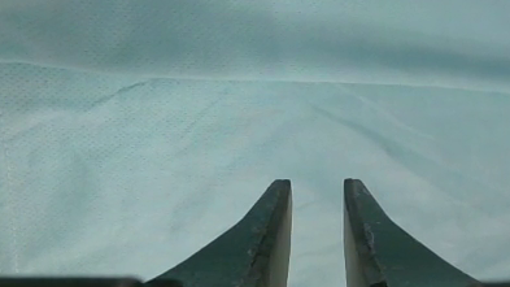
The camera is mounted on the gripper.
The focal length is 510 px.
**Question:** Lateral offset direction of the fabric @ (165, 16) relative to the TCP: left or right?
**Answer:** left

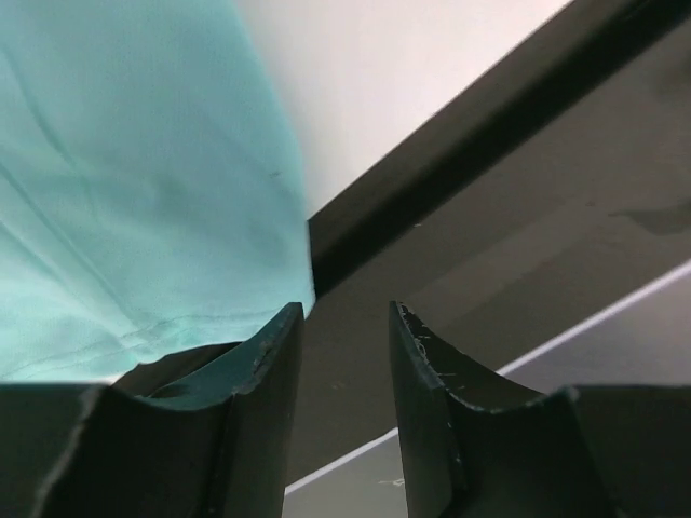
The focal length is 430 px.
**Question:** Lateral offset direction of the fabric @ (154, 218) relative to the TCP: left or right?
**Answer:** left

